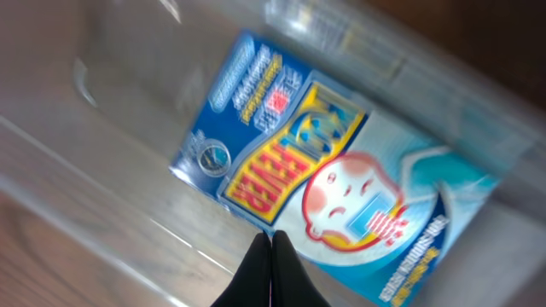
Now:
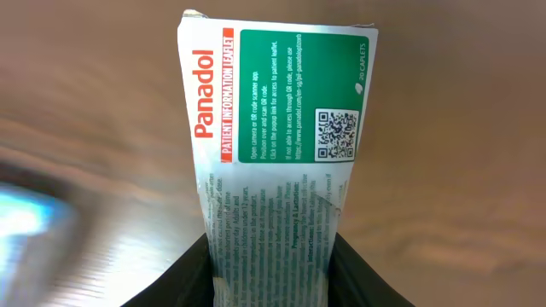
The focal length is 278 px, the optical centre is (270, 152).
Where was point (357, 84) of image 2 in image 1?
moved
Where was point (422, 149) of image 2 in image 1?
out of view
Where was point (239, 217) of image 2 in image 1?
moved
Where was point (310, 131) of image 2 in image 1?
moved
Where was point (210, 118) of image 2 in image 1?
moved
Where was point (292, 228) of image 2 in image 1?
moved
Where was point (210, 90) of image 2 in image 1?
moved
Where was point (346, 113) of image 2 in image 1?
moved
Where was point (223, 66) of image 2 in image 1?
moved
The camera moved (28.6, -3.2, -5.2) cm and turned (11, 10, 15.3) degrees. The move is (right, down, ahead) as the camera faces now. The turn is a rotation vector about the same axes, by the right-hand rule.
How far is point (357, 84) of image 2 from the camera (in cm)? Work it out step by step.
Same point in image 1: it moved, so can't triangulate
Estimated depth ≈ 7.0 cm
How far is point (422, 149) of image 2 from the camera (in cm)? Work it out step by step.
Same point in image 1: out of view, so can't triangulate
Estimated depth ≈ 27.9 cm
